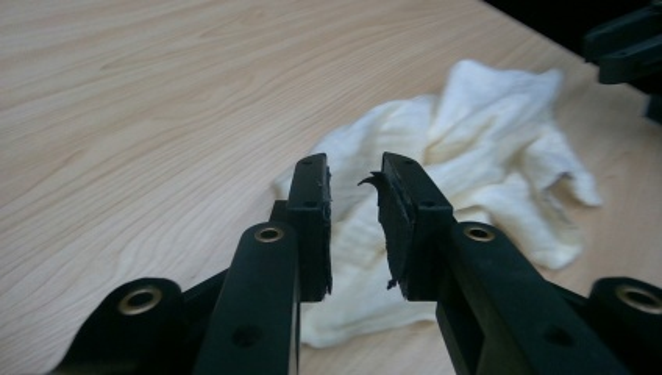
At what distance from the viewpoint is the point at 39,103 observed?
20.9 centimetres

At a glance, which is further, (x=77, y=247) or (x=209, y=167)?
(x=209, y=167)

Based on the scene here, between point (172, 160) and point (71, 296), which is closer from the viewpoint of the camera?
point (71, 296)

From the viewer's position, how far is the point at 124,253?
0.17 m

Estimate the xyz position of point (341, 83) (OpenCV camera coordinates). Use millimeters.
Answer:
(8, -81, 265)

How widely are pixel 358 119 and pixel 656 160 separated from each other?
9.76 inches

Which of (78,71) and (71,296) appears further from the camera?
(78,71)

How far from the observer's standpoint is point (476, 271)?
0.210ft

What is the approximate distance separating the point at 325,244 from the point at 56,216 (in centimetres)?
16.3

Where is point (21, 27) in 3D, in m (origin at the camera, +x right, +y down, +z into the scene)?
(-0.224, -0.116, 0.244)

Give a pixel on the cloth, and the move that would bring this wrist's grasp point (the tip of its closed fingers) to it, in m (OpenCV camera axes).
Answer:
(469,147), offset (0.078, -0.028, 0.105)

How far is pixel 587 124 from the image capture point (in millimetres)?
287

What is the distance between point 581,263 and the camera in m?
0.20

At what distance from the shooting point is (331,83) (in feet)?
0.86

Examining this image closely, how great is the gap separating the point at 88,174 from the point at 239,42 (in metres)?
0.15

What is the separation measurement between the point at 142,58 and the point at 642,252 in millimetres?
366

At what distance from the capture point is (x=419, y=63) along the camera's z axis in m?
0.30

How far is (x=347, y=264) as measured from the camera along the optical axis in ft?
0.59
